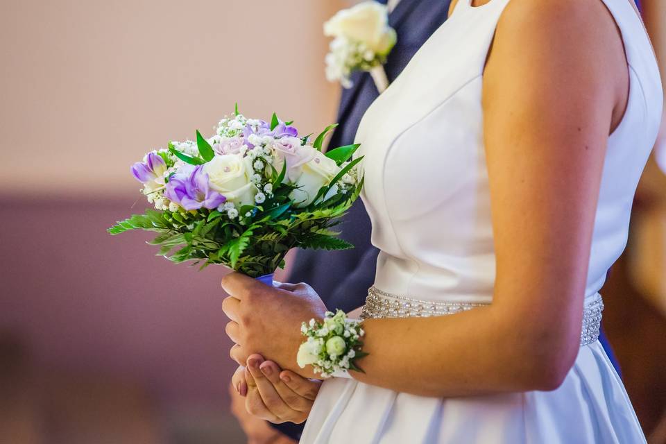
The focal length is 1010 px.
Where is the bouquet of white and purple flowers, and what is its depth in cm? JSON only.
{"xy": [245, 195], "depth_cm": 102.5}
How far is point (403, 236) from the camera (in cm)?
105.8
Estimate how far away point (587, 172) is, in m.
0.88
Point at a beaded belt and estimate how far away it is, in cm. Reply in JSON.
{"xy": [440, 307], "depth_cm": 104.0}
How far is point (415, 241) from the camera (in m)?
1.05
